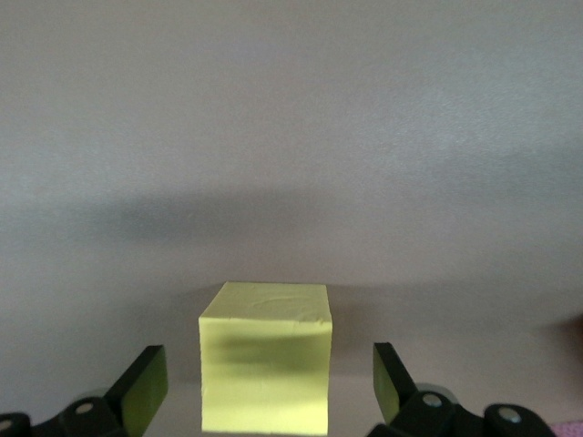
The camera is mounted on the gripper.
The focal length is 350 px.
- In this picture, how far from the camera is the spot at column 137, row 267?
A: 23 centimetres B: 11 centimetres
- A
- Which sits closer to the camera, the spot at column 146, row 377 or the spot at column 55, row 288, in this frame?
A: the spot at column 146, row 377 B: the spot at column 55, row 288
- A
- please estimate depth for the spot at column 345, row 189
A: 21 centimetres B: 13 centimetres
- A
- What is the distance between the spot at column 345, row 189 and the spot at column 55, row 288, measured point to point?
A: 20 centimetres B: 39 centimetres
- A
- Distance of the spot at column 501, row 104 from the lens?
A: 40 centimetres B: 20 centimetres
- B
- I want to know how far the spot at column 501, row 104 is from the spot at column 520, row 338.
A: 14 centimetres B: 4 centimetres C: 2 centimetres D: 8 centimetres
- A
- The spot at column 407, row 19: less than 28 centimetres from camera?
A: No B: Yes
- B
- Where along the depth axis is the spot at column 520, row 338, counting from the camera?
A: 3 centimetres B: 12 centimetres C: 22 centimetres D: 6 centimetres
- C
